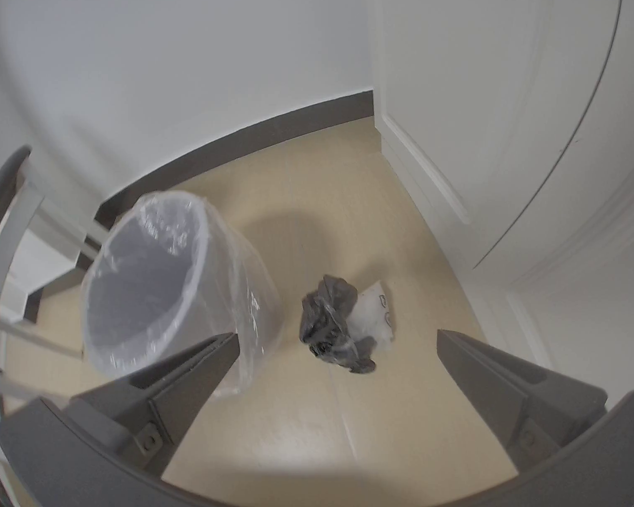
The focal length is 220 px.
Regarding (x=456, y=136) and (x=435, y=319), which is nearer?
(x=456, y=136)

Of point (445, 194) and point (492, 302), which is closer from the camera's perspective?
point (492, 302)

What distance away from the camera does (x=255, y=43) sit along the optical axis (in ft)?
1.260

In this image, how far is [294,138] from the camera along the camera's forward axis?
0.652 metres

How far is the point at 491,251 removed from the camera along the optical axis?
209mm

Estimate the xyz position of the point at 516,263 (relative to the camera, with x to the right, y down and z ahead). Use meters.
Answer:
(0.206, 0.016, 0.170)

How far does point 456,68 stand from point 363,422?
1.556 feet

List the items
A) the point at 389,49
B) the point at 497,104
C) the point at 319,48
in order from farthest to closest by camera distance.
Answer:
the point at 319,48, the point at 389,49, the point at 497,104

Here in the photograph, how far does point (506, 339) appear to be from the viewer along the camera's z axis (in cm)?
21.6

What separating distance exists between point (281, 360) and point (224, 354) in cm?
31.2

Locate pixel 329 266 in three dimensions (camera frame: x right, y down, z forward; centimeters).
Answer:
(2.4, 2.6, 42.3)

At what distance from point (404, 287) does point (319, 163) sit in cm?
40.1

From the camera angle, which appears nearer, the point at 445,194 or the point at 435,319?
the point at 445,194

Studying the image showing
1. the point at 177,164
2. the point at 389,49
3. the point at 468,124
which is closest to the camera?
the point at 468,124

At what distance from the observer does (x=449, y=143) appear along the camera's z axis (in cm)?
21.3

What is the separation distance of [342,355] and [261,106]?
2.151 ft

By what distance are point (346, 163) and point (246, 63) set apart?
0.388 m

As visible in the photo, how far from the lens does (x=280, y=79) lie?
19.01 inches

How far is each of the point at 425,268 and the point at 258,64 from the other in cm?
64.2

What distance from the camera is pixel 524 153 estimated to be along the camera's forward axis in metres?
0.116

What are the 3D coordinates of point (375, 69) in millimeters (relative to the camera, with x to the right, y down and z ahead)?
(107, -348, 313)

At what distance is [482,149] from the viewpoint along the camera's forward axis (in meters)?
0.163

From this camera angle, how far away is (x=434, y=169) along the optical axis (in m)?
0.280
